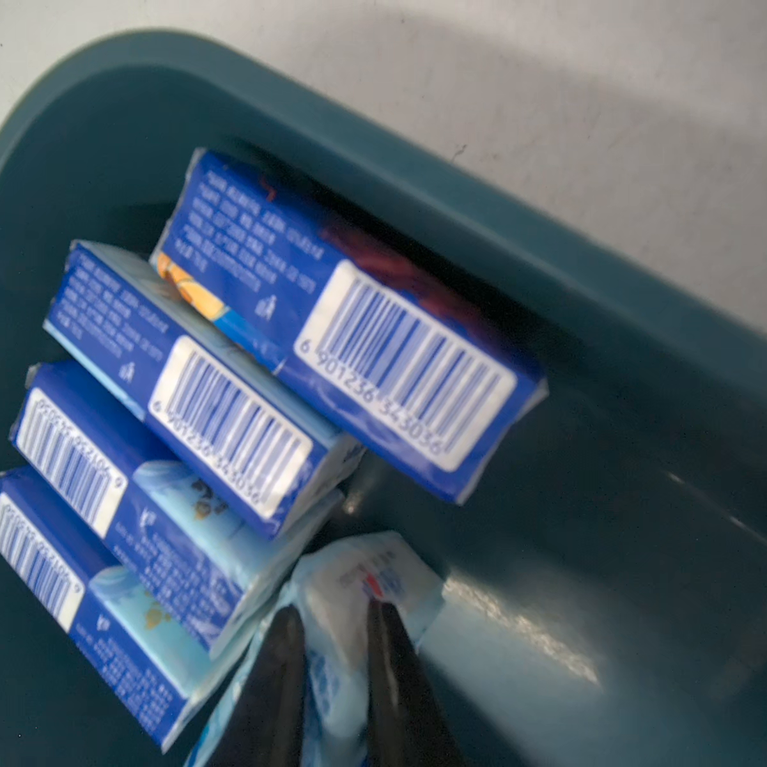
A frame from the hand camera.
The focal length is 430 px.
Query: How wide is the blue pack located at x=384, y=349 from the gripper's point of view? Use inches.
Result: I'd put it at 1.2 in.
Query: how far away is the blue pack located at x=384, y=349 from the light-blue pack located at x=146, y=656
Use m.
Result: Estimated: 0.086 m.
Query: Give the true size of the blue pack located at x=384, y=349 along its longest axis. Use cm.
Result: It's about 7.4 cm long.
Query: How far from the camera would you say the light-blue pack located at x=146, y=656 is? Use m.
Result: 0.099 m, roughly.
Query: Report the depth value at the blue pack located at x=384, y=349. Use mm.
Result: About 74 mm from the camera.
